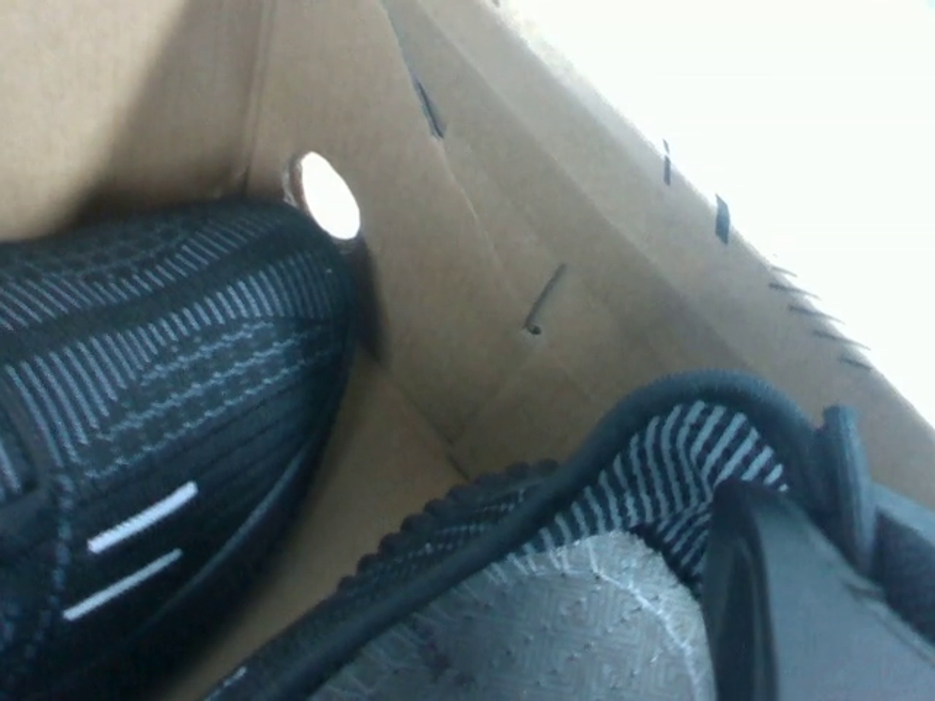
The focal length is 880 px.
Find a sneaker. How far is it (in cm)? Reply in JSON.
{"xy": [177, 343], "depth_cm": 18.0}
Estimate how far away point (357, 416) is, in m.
0.242
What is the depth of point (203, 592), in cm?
18.9
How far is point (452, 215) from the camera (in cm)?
19.8
